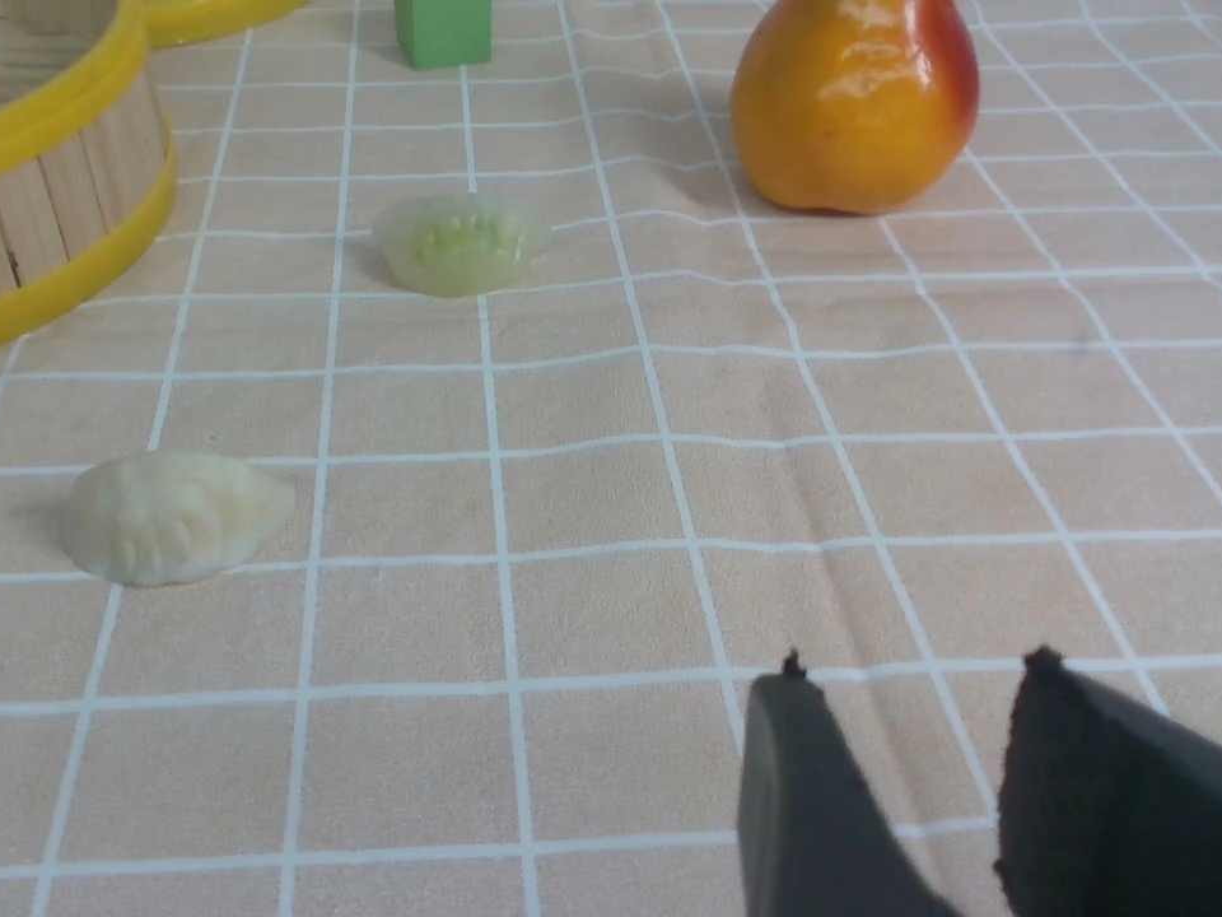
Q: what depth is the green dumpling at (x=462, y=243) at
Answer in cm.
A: 37.5 centimetres
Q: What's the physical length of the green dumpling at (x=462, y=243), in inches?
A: 2.3 inches
